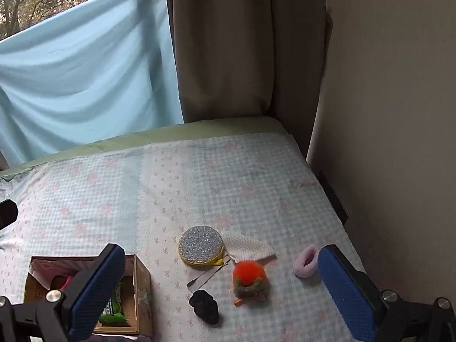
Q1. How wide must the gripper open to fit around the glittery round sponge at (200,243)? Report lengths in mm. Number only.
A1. 106

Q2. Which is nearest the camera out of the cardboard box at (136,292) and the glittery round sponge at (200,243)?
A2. cardboard box

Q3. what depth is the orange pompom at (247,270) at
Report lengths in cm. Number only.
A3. 42.2

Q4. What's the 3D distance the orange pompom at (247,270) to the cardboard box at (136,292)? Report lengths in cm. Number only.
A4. 21.9

